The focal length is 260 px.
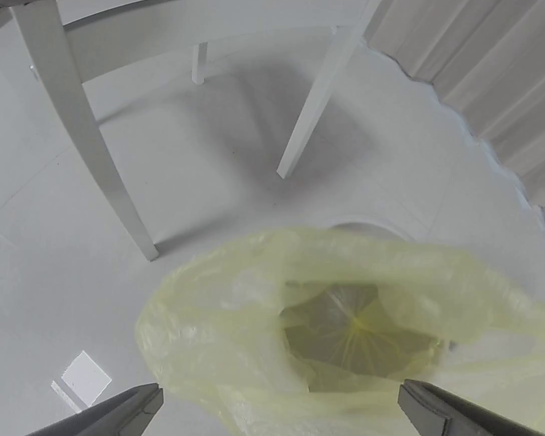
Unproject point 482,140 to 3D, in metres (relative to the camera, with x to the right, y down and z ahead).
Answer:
(0.938, -0.383, 0.977)

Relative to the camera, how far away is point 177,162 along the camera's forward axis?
0.547 metres

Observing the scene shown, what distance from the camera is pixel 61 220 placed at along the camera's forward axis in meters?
0.432

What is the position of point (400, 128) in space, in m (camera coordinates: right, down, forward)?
(0.426, -0.313, 0.819)

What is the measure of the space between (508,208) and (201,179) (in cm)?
115.5

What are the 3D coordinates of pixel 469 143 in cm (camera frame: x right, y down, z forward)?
(83.1, -34.7, 94.8)

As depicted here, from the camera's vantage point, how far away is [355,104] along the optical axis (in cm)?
80.3

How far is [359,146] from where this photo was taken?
71.3 cm

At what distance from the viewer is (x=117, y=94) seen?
60.1 centimetres

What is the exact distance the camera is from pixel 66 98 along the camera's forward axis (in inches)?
5.70

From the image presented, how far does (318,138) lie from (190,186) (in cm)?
36.1

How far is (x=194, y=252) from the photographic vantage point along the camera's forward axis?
47.5 cm

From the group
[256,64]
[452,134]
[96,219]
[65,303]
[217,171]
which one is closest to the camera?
[65,303]

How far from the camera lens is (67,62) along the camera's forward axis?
0.414 feet

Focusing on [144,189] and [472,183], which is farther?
[472,183]

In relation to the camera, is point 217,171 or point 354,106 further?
point 354,106

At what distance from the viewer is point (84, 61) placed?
137 mm

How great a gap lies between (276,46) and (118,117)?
1.985 feet

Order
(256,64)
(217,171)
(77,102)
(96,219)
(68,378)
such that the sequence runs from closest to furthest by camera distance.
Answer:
(77,102) → (68,378) → (96,219) → (217,171) → (256,64)

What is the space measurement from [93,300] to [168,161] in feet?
1.046

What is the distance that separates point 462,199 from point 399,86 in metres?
0.535

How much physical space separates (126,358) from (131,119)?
527 mm

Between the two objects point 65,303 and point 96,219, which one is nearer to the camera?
point 65,303
